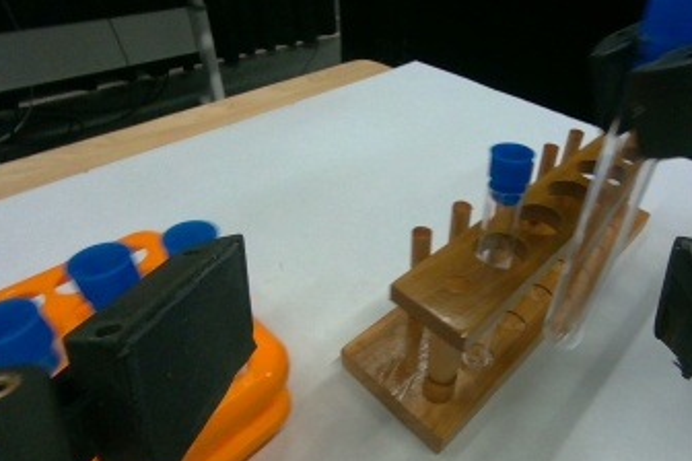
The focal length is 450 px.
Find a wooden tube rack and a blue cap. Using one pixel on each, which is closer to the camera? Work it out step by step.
Wooden tube rack: pixel (437, 355), depth: about 18.5 cm
Blue cap: pixel (509, 171), depth: about 16.0 cm
Depths: 16.0 < 18.5
Answer: blue cap
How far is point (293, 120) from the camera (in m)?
0.45
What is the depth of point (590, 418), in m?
0.22
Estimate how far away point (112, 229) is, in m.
0.31
